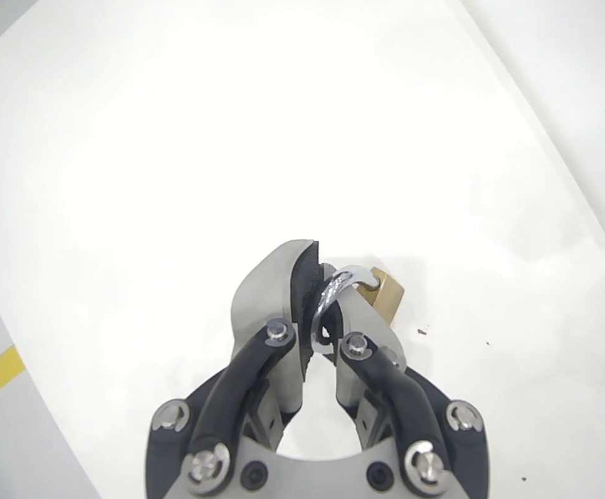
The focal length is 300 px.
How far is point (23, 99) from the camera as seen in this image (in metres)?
0.208

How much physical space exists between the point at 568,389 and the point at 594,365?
1.9 centimetres

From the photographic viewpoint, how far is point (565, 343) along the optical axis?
144 millimetres

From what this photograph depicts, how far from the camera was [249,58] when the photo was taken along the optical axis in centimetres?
18.2

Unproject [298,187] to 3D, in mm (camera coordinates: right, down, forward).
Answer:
(-2, -35, 173)

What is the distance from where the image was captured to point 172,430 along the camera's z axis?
0.223ft

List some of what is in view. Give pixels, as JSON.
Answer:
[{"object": "small brass padlock", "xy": [385, 298]}]

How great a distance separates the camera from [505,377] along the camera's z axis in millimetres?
149

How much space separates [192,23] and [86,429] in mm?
264

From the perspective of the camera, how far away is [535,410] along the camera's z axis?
145mm

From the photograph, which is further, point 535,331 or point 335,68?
point 335,68

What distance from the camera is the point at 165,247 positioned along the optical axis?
0.185 m

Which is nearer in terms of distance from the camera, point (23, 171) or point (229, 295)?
point (229, 295)

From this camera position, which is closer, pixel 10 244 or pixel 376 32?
pixel 376 32

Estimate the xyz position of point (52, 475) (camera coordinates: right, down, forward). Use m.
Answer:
(-0.172, 0.154, 0.192)

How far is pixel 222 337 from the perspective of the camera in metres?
0.176

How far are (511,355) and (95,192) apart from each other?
10.37 inches

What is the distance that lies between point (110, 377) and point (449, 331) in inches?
8.13
